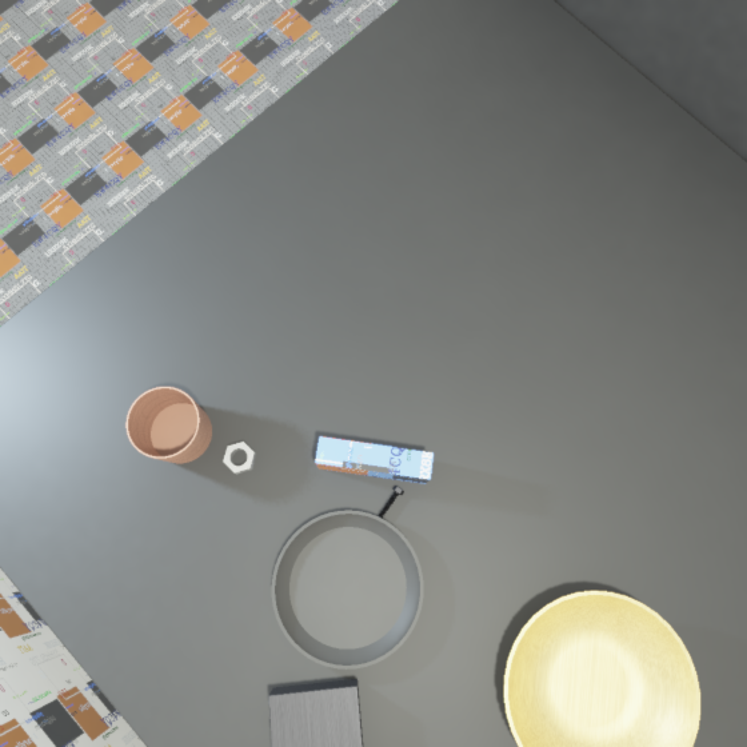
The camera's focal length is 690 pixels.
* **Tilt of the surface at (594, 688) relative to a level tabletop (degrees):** 0
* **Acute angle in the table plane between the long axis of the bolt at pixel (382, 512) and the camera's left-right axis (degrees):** 55
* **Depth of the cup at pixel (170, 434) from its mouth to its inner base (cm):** 5.9
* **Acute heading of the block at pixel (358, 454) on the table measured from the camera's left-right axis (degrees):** 8
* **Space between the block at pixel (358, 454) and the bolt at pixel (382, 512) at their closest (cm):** 0.5
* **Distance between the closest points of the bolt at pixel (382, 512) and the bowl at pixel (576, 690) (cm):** 15.2
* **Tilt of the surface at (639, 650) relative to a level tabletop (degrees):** 34
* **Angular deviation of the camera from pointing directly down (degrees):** 13
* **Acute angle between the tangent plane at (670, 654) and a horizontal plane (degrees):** 54
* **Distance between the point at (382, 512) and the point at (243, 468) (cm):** 13.4
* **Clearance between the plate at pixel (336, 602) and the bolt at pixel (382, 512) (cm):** 0.5
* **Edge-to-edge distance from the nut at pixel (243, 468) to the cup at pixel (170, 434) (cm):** 2.0
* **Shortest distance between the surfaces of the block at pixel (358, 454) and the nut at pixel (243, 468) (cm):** 6.1
